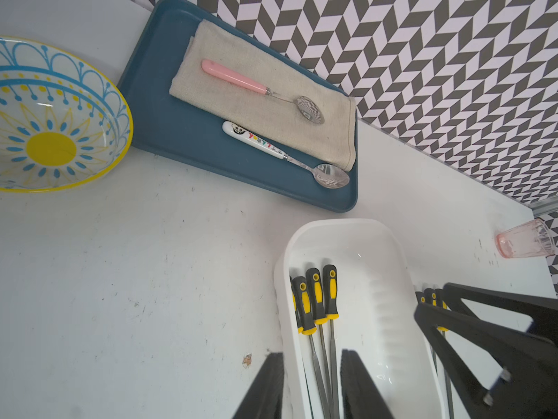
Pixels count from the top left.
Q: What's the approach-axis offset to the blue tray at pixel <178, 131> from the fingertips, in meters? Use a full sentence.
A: The forward distance from the fingertips along the gripper's pointing direction to the blue tray at pixel <178, 131> is 0.244 m.
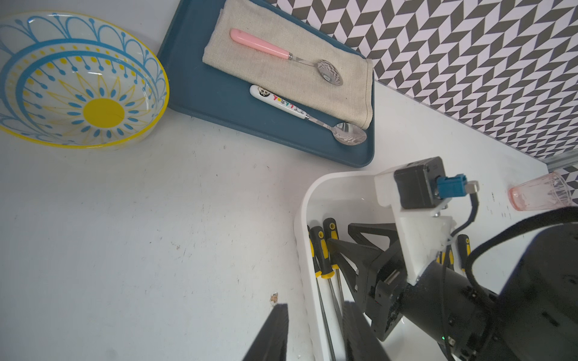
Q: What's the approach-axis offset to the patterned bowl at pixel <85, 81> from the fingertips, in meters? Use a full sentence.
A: The forward distance from the fingertips along the gripper's pointing direction to the patterned bowl at pixel <85, 81> is 0.187 m.
